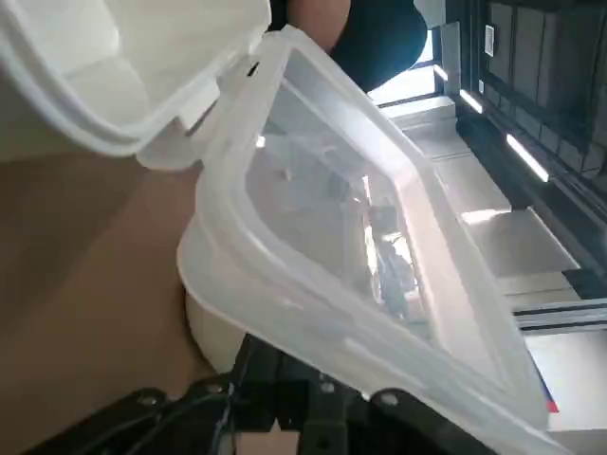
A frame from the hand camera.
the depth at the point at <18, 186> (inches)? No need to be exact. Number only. 6
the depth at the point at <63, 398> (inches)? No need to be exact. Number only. 7
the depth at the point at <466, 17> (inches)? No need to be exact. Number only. 225
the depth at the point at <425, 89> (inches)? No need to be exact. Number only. 246
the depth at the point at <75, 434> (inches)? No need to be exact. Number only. 3
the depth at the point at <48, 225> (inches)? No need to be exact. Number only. 7
